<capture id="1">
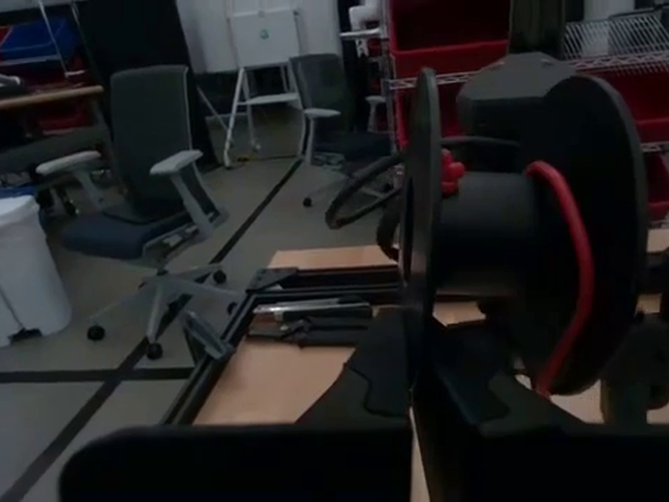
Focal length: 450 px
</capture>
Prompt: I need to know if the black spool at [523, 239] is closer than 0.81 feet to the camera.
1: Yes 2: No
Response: 1

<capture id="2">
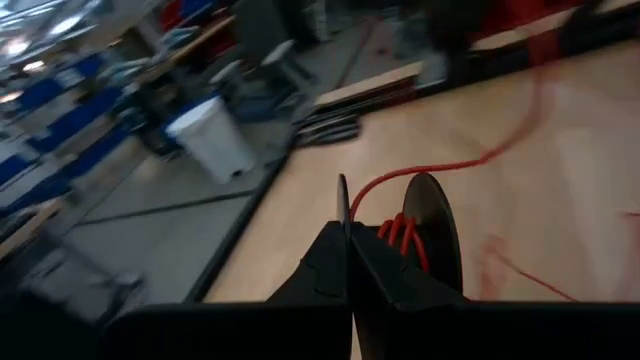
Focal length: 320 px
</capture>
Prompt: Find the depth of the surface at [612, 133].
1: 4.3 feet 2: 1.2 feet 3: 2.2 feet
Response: 2

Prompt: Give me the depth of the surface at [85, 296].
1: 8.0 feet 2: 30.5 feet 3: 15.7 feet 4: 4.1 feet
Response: 1

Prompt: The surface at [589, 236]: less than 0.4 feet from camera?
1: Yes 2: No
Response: 2

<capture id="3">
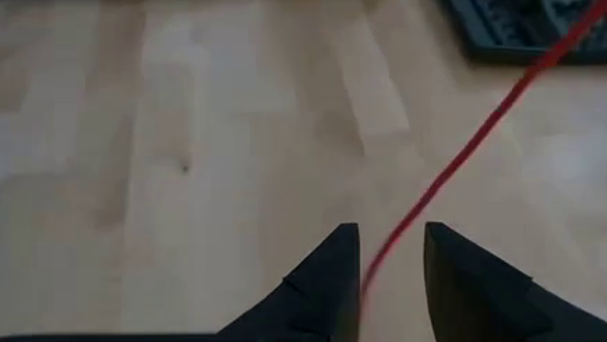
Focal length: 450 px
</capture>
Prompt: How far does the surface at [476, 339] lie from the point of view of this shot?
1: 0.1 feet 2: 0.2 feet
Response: 2

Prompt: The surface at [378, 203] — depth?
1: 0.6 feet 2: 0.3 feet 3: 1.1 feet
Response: 3

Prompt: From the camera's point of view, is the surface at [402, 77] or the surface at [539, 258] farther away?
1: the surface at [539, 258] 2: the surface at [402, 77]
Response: 2

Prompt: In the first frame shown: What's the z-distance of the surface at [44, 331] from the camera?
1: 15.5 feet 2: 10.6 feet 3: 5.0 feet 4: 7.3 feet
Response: 4

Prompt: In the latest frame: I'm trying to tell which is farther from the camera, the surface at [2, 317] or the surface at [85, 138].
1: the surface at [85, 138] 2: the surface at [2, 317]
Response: 1

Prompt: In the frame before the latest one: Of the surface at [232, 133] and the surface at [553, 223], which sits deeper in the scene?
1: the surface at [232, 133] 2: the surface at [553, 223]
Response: 1

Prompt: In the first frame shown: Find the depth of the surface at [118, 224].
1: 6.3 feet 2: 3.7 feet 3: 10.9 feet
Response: 1

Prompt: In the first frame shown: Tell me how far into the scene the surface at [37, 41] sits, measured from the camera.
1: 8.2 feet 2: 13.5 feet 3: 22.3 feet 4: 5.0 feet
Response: 2

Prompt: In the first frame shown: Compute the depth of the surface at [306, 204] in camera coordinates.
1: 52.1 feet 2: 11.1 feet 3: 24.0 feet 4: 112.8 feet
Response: 2

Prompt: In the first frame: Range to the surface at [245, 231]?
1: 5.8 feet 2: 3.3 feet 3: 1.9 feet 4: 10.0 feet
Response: 4

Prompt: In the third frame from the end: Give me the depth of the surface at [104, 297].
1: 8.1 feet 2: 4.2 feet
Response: 1

